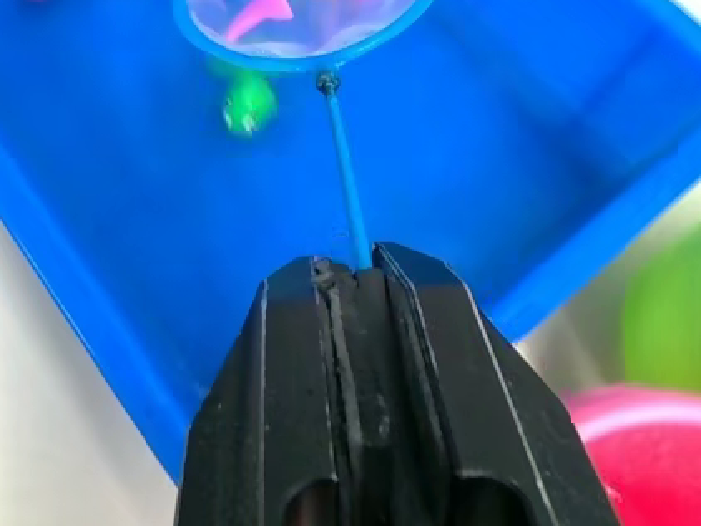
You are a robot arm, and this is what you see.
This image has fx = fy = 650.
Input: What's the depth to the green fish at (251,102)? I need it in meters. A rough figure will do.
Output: 0.22 meters.
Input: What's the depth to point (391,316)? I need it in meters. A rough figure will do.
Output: 0.08 meters.
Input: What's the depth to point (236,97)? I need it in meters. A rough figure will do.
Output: 0.22 meters.
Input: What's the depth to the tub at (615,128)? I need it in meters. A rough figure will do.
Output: 0.23 meters.
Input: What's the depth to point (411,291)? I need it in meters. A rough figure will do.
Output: 0.07 meters.
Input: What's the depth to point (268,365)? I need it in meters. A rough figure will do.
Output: 0.07 meters.
